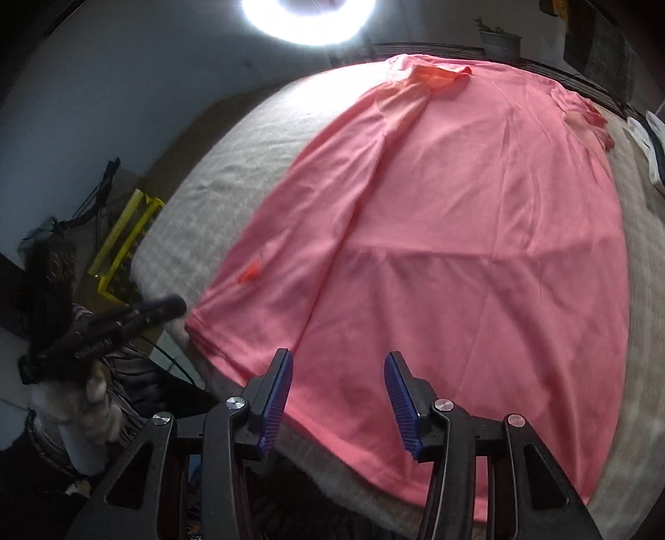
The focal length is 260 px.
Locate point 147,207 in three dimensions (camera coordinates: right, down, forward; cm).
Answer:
(-55.8, -24.3, 59.7)

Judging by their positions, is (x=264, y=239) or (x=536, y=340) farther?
(x=264, y=239)

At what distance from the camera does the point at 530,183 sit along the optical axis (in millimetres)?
168

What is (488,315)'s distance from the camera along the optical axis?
0.466ft

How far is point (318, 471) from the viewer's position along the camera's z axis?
0.14 metres

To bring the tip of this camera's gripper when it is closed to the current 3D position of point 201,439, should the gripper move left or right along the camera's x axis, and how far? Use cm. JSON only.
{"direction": "left", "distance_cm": 4.4}

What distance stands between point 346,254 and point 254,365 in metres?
0.11

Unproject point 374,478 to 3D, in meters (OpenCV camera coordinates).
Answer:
(0.022, 0.107, 0.118)

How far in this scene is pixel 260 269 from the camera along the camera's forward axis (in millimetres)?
222

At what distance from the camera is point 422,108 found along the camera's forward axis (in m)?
0.26

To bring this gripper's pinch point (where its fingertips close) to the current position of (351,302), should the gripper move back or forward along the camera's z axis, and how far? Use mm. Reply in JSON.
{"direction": "forward", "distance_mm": 51}

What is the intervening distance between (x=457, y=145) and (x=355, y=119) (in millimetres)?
141

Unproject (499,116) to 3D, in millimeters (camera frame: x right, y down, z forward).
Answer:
(197, -209, 214)

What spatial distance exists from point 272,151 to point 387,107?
0.17m

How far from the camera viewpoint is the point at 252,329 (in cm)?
20.2

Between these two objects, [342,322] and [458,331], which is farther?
[342,322]

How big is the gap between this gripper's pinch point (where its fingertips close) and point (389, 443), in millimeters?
60

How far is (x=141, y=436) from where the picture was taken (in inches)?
2.18

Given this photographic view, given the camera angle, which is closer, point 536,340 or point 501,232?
point 536,340

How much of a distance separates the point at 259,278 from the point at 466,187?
194 mm

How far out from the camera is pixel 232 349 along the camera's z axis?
8.00 inches

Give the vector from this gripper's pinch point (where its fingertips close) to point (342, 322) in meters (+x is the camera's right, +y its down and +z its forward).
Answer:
(0.003, -0.014, 0.047)

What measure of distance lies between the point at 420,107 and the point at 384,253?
0.23m

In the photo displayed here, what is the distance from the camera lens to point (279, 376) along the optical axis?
99 millimetres

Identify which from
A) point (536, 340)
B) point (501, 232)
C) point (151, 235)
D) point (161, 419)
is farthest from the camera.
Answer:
point (151, 235)

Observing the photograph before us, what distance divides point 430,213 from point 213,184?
12.60 inches

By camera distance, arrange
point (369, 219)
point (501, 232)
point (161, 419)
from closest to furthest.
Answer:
point (161, 419) < point (501, 232) < point (369, 219)
